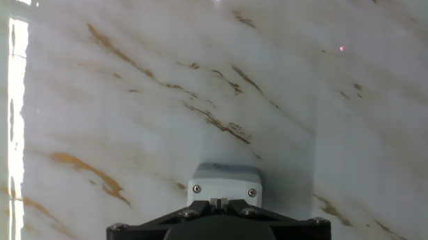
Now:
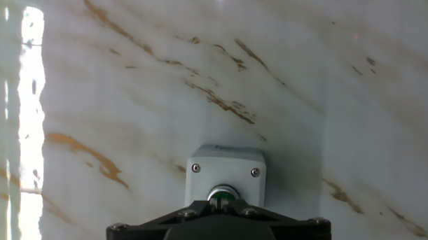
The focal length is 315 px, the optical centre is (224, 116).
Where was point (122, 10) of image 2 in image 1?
[125, 37]
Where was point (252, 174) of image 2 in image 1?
[249, 194]
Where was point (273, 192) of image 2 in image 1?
[268, 207]
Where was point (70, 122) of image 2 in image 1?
[74, 142]
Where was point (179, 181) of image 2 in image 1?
[179, 198]
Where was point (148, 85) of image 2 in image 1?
[149, 107]
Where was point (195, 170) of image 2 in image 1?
[196, 191]
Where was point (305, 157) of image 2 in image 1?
[297, 174]
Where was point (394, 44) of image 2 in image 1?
[378, 71]
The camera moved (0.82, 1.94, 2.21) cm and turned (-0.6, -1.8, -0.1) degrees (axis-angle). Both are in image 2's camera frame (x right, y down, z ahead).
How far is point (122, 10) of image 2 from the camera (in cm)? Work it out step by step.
In image 1: (125, 37)
Lens distortion: small
Corrected for the turn = (125, 37) rotated by (0.6, 1.8, 0.1) degrees = (136, 34)
Disparity in y = 34 − 10 = 24 px
Pixels from centre = 34 − 116 = -82 px
Depth = (focal length × move down − pixels from centre × move ahead) / disparity = (315 × 1.94 − (-82) × 2.21) / 24 = (611.1 − (-181.22)) / 24 = 792.32 / 24 = 33.0 cm
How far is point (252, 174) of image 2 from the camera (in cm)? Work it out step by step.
In image 1: (249, 194)
Lens distortion: small
Corrected for the turn = (249, 194) rotated by (0.6, 1.8, 0.1) degrees = (259, 191)
Disparity in y = 191 − 174 = 17 px
Pixels from centre = 191 − 116 = 75 px
Depth = (focal length × move down − pixels from centre × move ahead) / disparity = (315 × 1.94 − 75 × 2.21) / 17 = (611.1 − 165.75) / 17 = 445.35 / 17 = 26.2 cm
